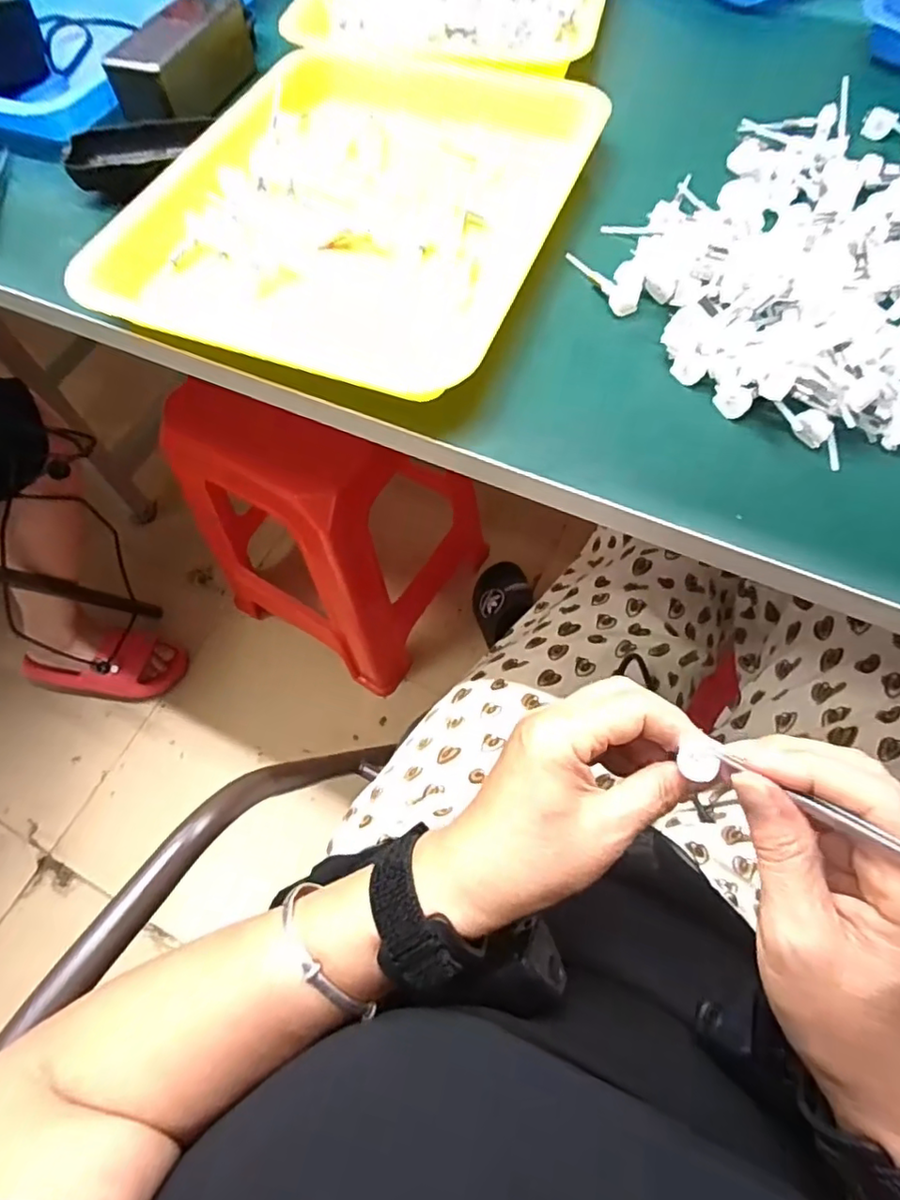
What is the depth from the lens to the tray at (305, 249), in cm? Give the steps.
Edge pixels: (83, 245), (486, 354)
True size parallel to the image plane ≈ 28.6 cm
Apparent size = sqrt((486 - 83)^2 + (354 - 245)^2) = 417 px
Focal length ≈ 590 px
Depth = focal length * true size / apparent size = 590 * 28.6 / 417 = 40.5 cm
